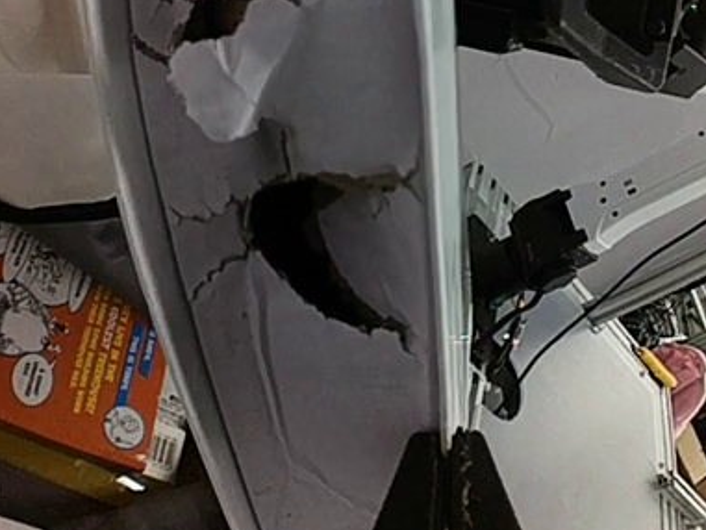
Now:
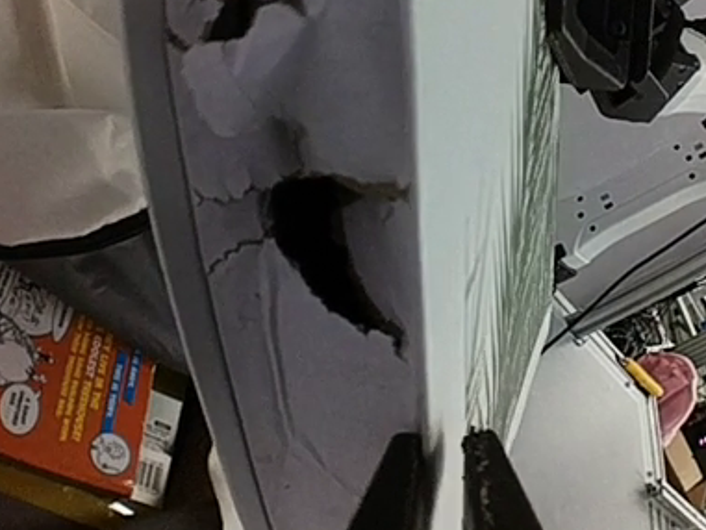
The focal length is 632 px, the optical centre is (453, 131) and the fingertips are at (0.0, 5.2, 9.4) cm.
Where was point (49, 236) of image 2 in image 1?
[67, 200]
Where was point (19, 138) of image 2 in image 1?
[38, 101]
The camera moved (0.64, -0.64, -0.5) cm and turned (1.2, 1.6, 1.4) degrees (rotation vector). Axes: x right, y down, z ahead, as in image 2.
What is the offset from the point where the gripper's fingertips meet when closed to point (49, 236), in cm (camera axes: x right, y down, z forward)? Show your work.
Match in image 1: (67, 200)
Lens distortion: too large to triangulate
Estimated depth ≈ 22.8 cm
Right of the camera ≈ -17.1 cm
Down from the camera ≈ 4.5 cm
From the fingertips = (right, down, depth) − fingertips = (-17.1, 4.5, 22.8) − (0.0, 5.2, 9.4) = (-17.1, -0.7, 13.4) cm
Is that point where the fingertips would close? no
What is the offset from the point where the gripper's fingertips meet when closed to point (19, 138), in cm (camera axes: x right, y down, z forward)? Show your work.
Match in image 1: (38, 101)
Lens distortion: too large to triangulate
Estimated depth ≈ 24.7 cm
Right of the camera ≈ -20.2 cm
Down from the camera ≈ 0.3 cm
From the fingertips = (right, down, depth) − fingertips = (-20.2, 0.3, 24.7) − (0.0, 5.2, 9.4) = (-20.2, -4.9, 15.3) cm
Is that point where the fingertips would close? no
